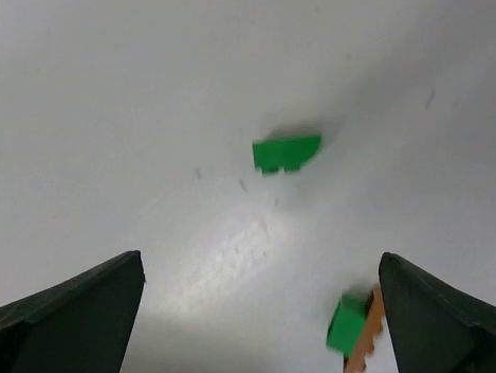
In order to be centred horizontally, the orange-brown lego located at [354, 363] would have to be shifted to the left.
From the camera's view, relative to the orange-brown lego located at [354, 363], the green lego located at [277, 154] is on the left.
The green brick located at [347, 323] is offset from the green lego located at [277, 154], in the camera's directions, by 49 mm right, 118 mm down and 9 mm forward.
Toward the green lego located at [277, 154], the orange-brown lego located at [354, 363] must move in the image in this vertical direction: up.
